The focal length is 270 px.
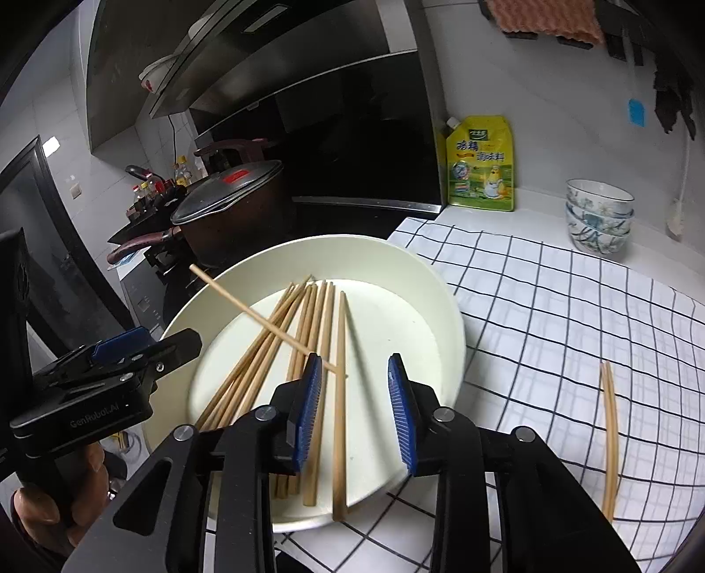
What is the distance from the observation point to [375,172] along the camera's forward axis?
0.49 m

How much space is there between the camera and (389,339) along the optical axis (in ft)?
0.82

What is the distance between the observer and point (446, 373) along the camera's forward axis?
0.19 meters

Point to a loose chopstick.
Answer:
(339, 441)

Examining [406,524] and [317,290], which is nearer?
[406,524]

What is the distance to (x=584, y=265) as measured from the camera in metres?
0.26

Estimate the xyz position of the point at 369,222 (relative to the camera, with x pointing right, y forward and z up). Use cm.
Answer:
(2.7, 48.6, 14.4)

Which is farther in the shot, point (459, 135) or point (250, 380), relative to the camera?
point (459, 135)

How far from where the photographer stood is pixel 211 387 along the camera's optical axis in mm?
248

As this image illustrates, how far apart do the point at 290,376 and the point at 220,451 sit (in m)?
0.17

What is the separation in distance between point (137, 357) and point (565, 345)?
345 millimetres

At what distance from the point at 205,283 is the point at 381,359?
0.30 metres

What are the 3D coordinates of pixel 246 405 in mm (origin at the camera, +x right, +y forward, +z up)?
(-98, 219, -95)

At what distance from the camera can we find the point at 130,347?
16.3 centimetres

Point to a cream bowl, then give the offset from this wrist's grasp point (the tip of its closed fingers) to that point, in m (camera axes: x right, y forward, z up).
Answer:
[442,288], offset (0.066, 0.072, 0.046)

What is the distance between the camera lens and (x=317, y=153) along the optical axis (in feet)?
1.75

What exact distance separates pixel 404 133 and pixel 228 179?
296 mm

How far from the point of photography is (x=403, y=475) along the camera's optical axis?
11.0cm

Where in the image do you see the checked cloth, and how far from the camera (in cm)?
[573, 309], 23.7 cm

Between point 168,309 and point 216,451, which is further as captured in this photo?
point 168,309
